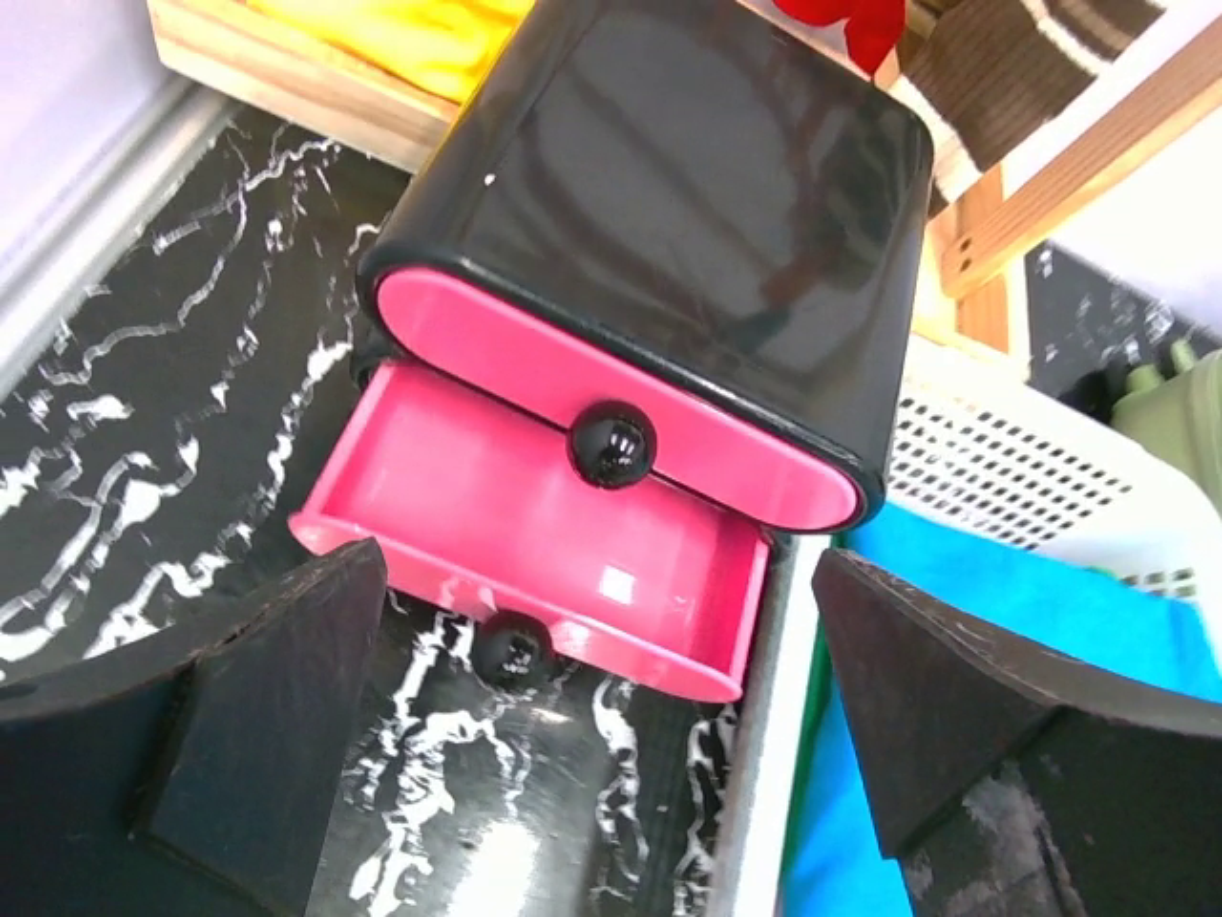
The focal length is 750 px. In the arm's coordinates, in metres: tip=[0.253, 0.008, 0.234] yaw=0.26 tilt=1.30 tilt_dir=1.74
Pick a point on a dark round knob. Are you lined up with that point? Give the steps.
Dark round knob: at (613, 440)
Going straight down, the gripper lands at: (485, 660)
Gap right in the picture ≈ 0.025 m
Gap up in the picture ≈ 0.062 m
Picture right, in the arm's axes = (cos(yaw), sin(yaw)) = (cos(0.26), sin(0.26)) = (0.966, 0.257)
Picture up, in the arm's axes = (-sin(yaw), cos(yaw)) = (-0.257, 0.966)
Move = gap right * picture right + gap up * picture up = 0.025 * (0.966, 0.257) + 0.062 * (-0.257, 0.966) = (0.008, 0.066) m
New position = tip + move = (0.253, 0.008) + (0.008, 0.066) = (0.261, 0.074) m
Distance to move = sqrt(0.008^2 + 0.066^2) = 0.066 m
Lined up (within 0.02 m)? 0.066 >= 0.02, so no
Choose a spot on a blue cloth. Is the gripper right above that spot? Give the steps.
Blue cloth: at (1089, 616)
Going straight down, the gripper lands at: (485, 660)
Gap right in the picture ≈ 0.304 m
Gap up in the picture ≈ 0.042 m
Picture right, in the arm's axes = (cos(yaw), sin(yaw)) = (cos(0.26), sin(0.26)) = (0.966, 0.257)
Picture up, in the arm's axes = (-sin(yaw), cos(yaw)) = (-0.257, 0.966)
Move = gap right * picture right + gap up * picture up = 0.304 * (0.966, 0.257) + 0.042 * (-0.257, 0.966) = (0.283, 0.119) m
New position = tip + move = (0.253, 0.008) + (0.283, 0.119) = (0.536, 0.127) m
Distance to move = sqrt(0.283^2 + 0.119^2) = 0.307 m
Lined up (within 0.02 m)? 0.307 >= 0.02, so no
